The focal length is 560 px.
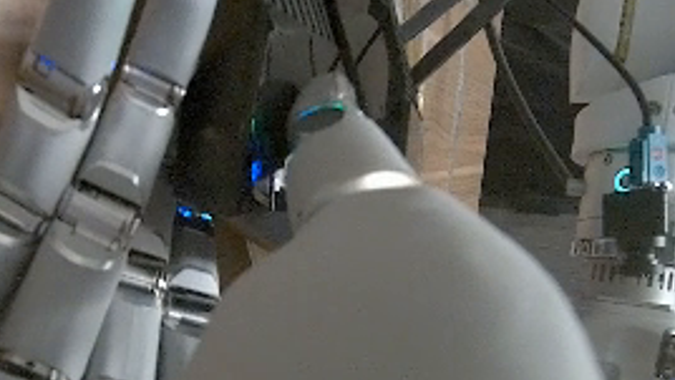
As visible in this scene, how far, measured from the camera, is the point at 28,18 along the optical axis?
0.423 ft

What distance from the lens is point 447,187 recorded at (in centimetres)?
62.9

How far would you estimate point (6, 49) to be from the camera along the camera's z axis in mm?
123

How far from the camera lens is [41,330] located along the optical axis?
8.3 cm
